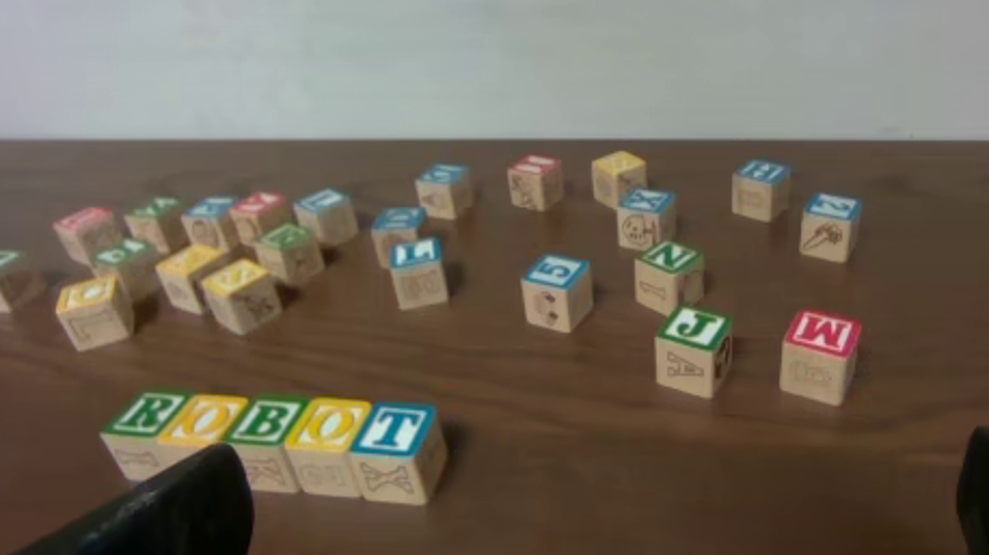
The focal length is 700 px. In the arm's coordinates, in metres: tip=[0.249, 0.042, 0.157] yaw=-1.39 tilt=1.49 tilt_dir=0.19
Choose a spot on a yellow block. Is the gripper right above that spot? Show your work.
Yellow block: pixel (329, 424)
Where the gripper would land: below the image
Error right in the image ≈ -0.128 m
Error up in the image ≈ 0.164 m
Image right, in the arm's axes = (cos(yaw), sin(yaw)) = (cos(-1.39), sin(-1.39)) = (0.180, -0.984)
Image up, in the arm's axes = (-sin(yaw), cos(yaw)) = (0.984, 0.180)
Move = error right · image right + error up · image up = -0.128 · (0.180, -0.984) + 0.164 · (0.984, 0.180) = (0.138, 0.155) m
New position = tip + move = (0.249, 0.042) + (0.138, 0.155) = (0.387, 0.197) m
Distance to move = √(0.138² + 0.155²) = 0.208 m
Lined up (within 0.02 m)? 0.208 ≥ 0.02, so no
